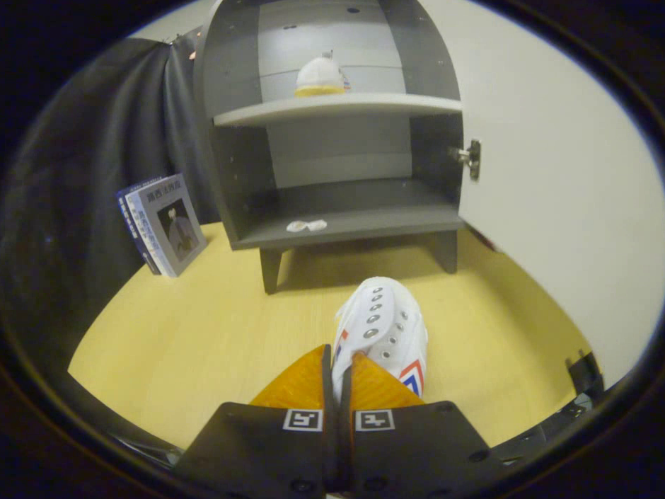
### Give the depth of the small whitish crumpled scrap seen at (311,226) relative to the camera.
328mm

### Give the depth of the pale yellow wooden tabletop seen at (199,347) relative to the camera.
283mm

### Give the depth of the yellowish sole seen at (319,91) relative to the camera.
214mm

